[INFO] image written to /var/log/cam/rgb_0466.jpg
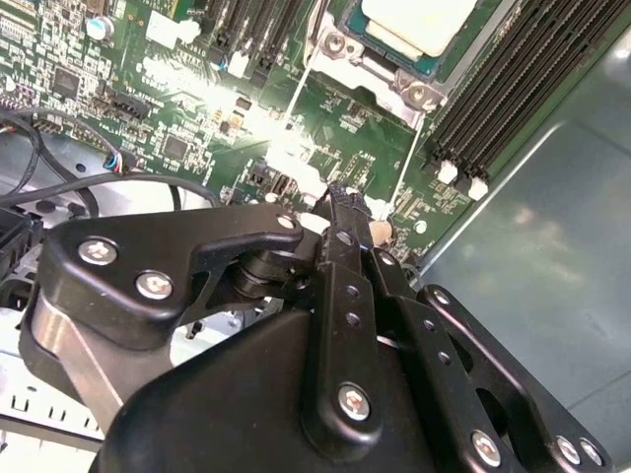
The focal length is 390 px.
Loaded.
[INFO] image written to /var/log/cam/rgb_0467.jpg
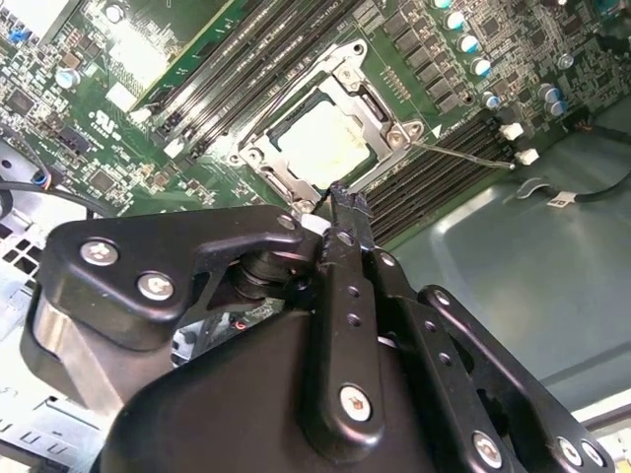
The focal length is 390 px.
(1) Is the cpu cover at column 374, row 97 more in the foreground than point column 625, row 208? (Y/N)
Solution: N
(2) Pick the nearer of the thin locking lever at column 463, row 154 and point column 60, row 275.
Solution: Point column 60, row 275
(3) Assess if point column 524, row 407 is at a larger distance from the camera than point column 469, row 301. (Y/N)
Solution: N
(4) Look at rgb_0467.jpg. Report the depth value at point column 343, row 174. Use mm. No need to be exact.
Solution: 236 mm
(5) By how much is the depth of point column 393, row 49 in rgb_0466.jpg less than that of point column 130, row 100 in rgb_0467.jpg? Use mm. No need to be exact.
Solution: 41 mm
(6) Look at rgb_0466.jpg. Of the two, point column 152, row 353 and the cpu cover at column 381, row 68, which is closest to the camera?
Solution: Point column 152, row 353
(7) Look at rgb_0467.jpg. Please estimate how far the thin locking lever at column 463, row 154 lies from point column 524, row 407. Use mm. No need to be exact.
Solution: 176 mm
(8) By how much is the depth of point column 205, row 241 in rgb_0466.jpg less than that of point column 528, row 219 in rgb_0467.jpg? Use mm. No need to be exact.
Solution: 129 mm
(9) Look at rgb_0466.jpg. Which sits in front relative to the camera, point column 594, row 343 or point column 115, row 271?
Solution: Point column 115, row 271
